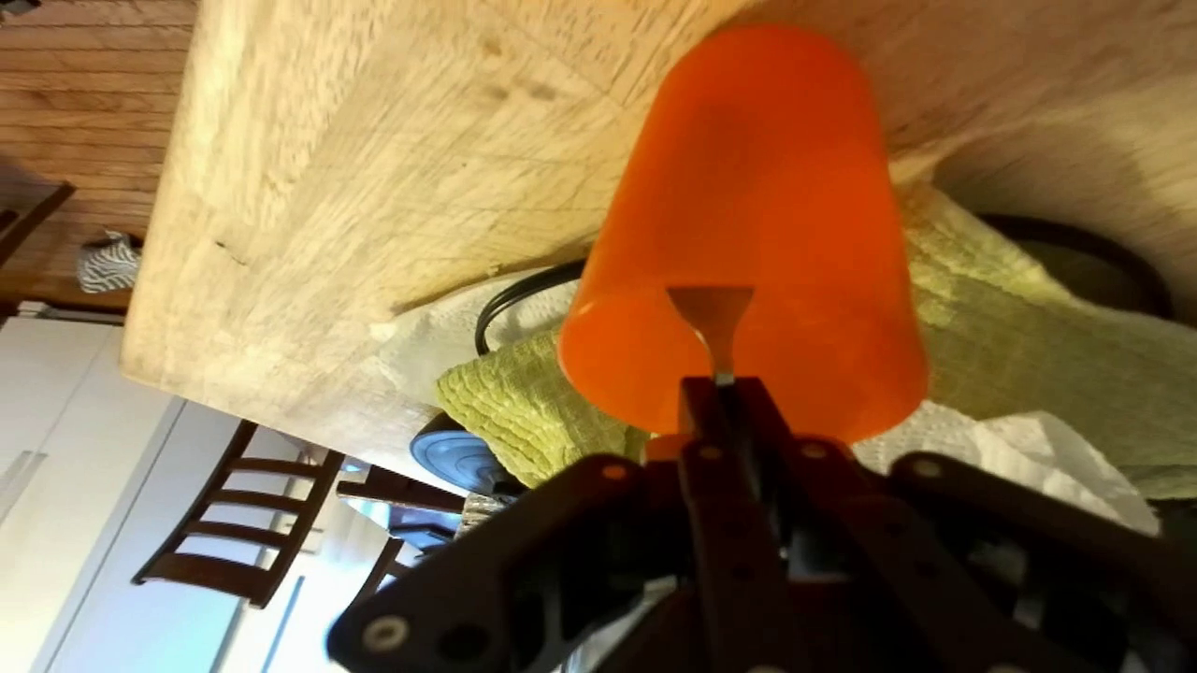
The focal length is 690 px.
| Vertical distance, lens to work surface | 153 mm |
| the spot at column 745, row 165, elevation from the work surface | 47 mm |
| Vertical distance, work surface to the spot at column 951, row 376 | 38 mm |
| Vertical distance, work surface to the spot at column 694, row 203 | 57 mm |
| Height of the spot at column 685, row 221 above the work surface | 61 mm |
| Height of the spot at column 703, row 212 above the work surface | 60 mm |
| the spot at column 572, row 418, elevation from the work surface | 45 mm |
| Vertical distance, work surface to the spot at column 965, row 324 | 25 mm |
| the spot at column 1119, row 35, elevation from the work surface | 0 mm |
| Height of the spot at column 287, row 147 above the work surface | 0 mm |
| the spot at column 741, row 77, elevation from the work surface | 18 mm |
